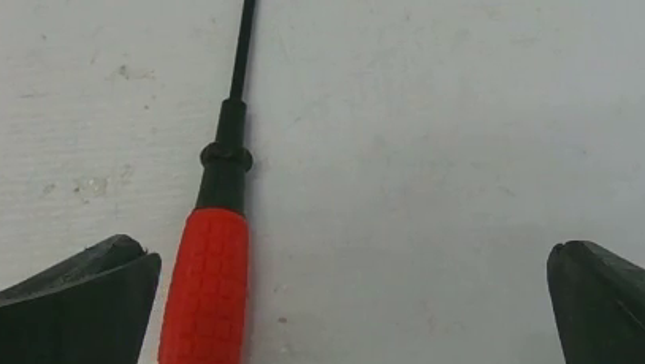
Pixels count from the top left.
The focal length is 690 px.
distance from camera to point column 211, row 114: 237 mm
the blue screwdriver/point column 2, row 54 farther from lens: Can't see any blue screwdriver
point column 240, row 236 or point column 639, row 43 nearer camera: Point column 240, row 236
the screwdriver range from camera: 192 mm
